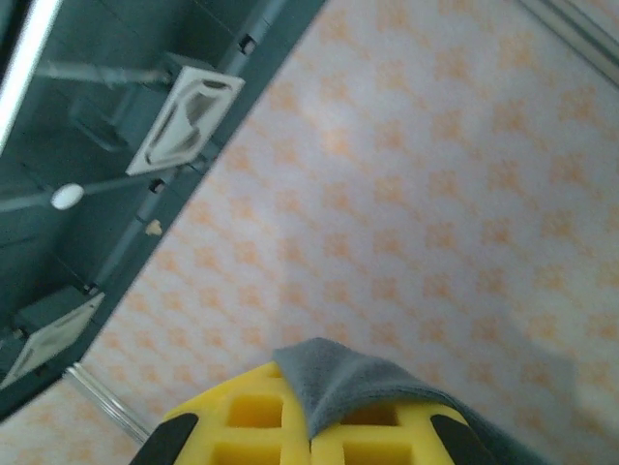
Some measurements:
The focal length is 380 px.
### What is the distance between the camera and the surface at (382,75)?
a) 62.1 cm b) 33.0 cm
a)

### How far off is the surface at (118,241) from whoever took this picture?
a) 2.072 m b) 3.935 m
b)

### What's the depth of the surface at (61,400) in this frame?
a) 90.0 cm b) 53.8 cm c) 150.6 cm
a)

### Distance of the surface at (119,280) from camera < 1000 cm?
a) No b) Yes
b)

